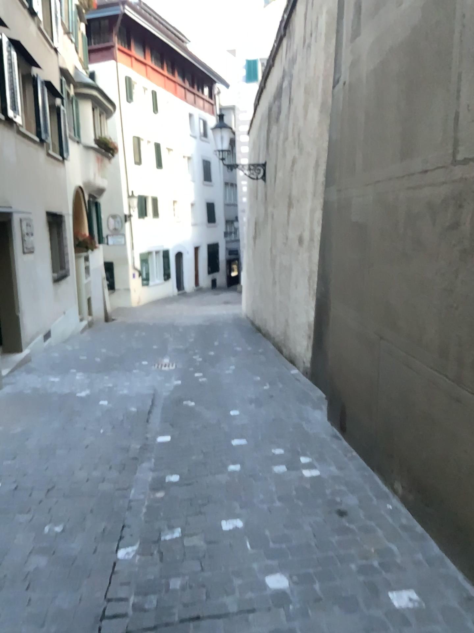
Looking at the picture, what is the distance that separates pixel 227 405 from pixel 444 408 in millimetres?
2774

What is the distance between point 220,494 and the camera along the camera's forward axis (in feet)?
10.0

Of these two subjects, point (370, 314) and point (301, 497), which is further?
point (370, 314)

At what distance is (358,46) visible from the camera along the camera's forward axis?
353cm

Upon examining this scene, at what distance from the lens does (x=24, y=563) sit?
2.37 m

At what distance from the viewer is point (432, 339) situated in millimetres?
2432

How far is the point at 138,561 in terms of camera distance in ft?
7.82

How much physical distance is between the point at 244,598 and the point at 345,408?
2035 mm

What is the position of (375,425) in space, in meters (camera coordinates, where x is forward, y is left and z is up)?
(3.24, -0.85, -0.71)

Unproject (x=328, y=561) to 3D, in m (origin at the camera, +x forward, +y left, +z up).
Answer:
(2.28, -0.40, -1.08)

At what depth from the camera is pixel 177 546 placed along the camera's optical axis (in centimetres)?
249

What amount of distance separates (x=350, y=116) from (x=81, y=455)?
3010 mm

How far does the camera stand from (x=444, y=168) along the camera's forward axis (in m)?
2.27

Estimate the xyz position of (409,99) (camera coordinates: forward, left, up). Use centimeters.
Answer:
(264, -87, 105)

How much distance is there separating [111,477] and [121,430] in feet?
3.19

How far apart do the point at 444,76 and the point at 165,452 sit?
2.89 m

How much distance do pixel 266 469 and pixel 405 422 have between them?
1017mm

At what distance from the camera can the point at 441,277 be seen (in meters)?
2.32

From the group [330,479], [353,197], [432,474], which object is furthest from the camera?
[353,197]

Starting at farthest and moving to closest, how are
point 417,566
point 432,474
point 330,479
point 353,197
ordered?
point 353,197, point 330,479, point 432,474, point 417,566

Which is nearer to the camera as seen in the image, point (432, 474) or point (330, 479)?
point (432, 474)

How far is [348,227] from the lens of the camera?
374 centimetres
